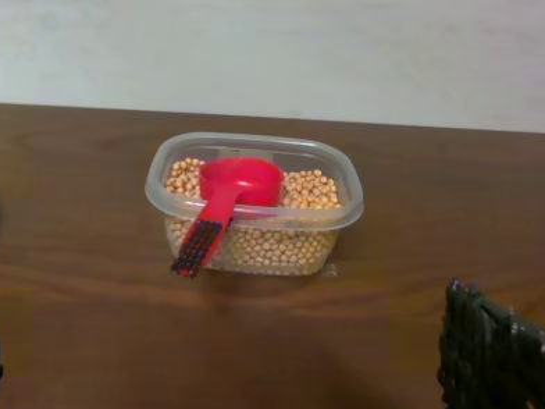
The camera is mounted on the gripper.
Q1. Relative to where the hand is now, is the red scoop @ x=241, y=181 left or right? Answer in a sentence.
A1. In this image, the red scoop @ x=241, y=181 sits on the gripper's right.

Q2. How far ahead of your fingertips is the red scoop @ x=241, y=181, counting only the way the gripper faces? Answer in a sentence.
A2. Moving straight along its axis, the tool tip reaches the level of the red scoop @ x=241, y=181 after 9.7 inches.

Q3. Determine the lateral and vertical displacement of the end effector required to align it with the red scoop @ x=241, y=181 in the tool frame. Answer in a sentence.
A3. To line the gripper up with the red scoop @ x=241, y=181 in its own frame, it should move 1.0 inches to the right and 2.9 inches down.

